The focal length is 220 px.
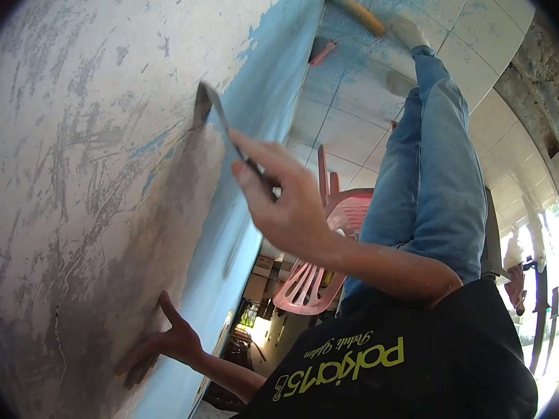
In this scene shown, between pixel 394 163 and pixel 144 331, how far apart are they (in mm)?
652

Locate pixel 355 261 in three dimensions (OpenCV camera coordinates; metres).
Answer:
(0.077, 0.053, 0.205)

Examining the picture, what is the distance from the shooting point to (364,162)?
1157mm

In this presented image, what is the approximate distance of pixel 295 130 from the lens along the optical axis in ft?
3.642

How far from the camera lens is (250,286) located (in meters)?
3.455

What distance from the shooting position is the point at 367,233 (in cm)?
46.3

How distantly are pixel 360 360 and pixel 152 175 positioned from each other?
261 mm

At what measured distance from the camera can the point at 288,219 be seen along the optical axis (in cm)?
18.6

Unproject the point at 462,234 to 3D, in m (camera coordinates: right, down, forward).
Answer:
(0.303, 0.039, 0.258)

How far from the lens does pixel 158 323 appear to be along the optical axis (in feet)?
0.887

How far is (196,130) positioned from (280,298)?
2.284 feet

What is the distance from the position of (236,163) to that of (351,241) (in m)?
0.143

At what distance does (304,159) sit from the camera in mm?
1291

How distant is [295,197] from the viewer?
18.4cm

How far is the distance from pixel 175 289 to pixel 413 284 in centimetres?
35.4

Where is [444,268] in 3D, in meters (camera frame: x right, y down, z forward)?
(0.222, 0.077, 0.217)

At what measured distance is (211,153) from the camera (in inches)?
10.90
